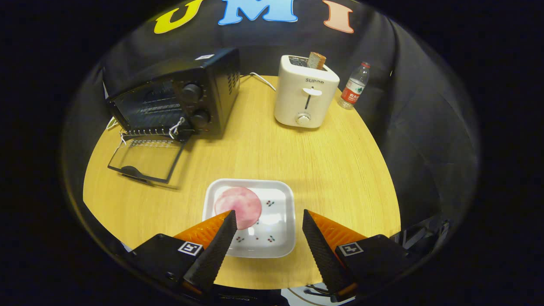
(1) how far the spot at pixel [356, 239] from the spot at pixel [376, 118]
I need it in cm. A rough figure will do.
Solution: Just about 76 centimeters.
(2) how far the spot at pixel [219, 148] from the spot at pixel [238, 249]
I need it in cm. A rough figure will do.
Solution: Just about 24 centimeters.
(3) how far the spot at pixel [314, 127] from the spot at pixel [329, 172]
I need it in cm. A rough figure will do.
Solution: Just about 14 centimeters.
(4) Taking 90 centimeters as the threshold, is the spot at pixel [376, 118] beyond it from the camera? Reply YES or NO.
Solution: NO
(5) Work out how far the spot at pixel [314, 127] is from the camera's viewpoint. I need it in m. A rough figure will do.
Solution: Close to 0.35 meters.
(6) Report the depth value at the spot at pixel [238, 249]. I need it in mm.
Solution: Approximately 174 millimeters.
